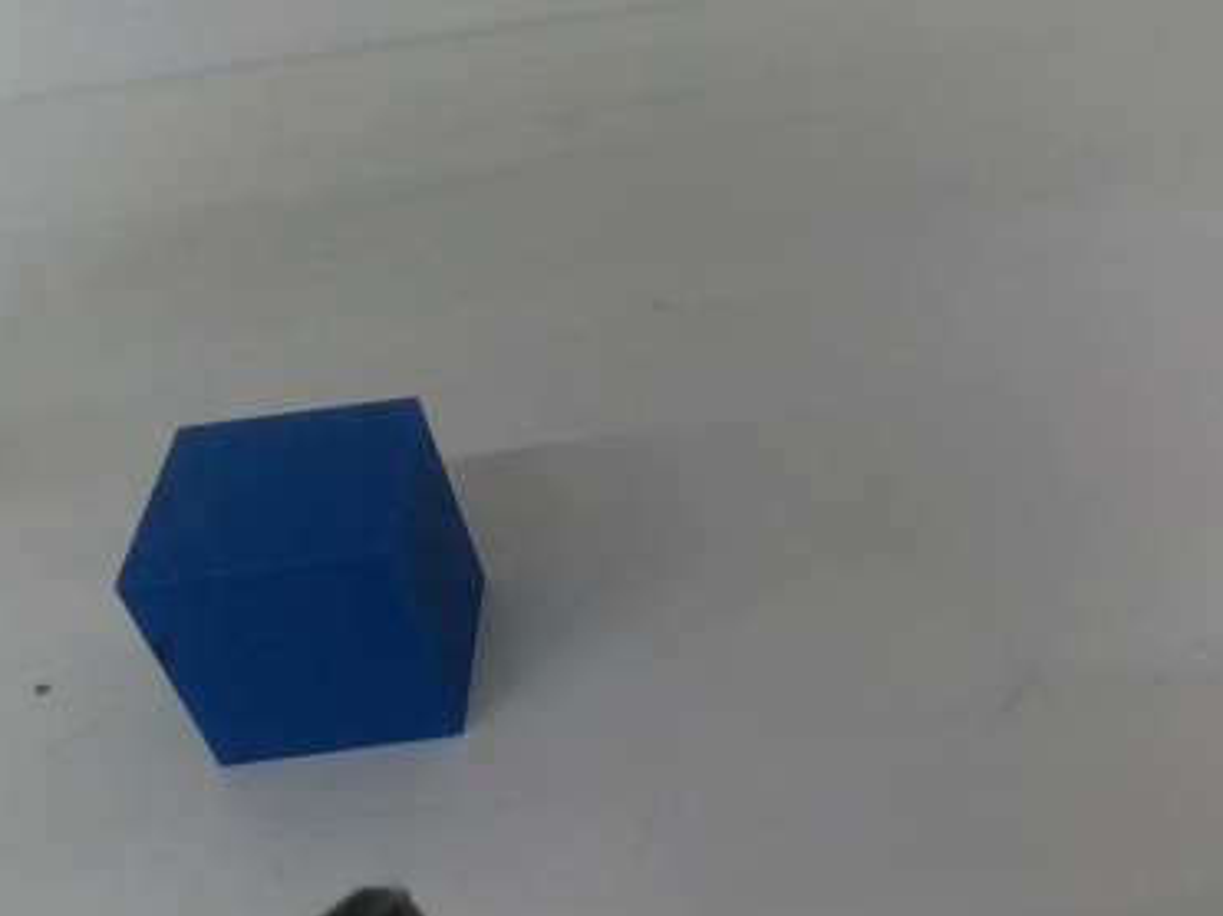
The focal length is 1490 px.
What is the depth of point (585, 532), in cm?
35.5
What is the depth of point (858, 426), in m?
0.376
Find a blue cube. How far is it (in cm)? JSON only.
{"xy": [304, 578], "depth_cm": 27.5}
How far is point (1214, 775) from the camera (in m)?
0.282
